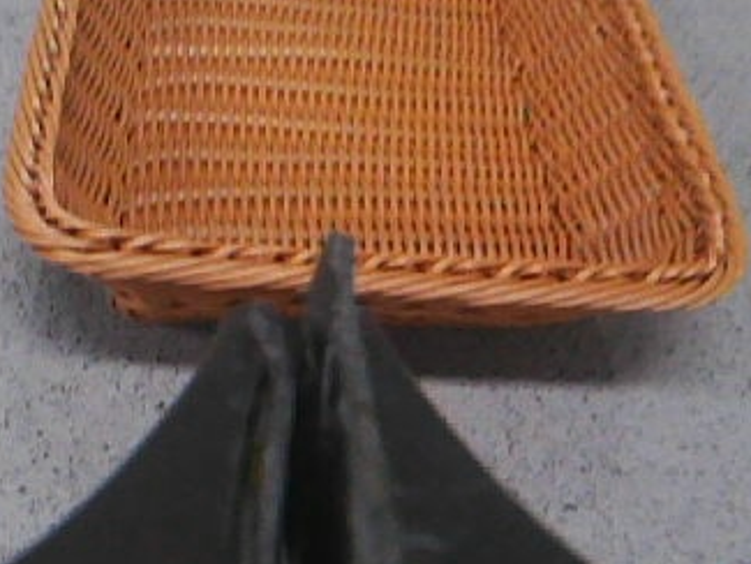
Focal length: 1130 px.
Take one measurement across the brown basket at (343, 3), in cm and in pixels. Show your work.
True size ≈ 24.4 cm
Edges: (33, 39), (666, 48)
Size in the image = √((666 - 33)² + (48 - 39)²) = 633 px
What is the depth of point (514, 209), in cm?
44.9
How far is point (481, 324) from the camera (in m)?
0.408
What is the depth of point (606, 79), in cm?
46.1
